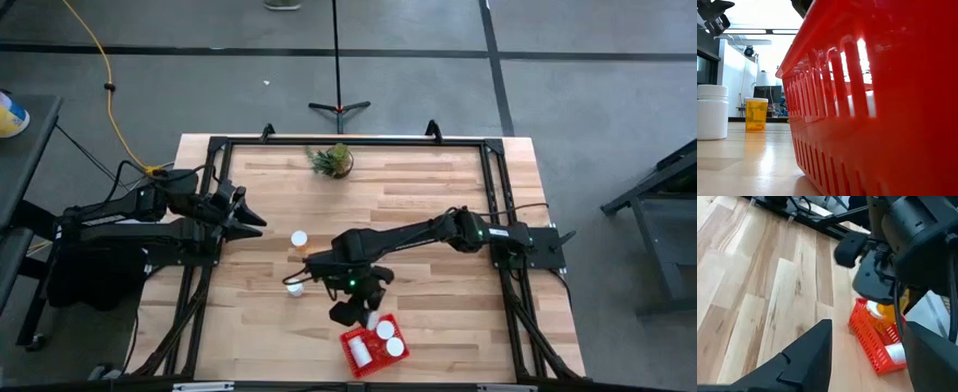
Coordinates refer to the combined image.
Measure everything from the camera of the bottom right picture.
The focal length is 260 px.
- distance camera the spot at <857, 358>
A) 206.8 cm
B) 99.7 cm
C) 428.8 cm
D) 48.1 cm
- D
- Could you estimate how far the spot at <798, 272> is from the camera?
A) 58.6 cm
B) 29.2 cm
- A
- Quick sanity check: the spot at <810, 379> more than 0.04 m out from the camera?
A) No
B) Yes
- B
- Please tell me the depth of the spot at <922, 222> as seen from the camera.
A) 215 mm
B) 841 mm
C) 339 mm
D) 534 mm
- A
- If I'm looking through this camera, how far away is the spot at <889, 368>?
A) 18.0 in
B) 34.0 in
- A
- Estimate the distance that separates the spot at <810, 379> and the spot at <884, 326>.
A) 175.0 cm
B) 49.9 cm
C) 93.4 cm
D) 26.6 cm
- B
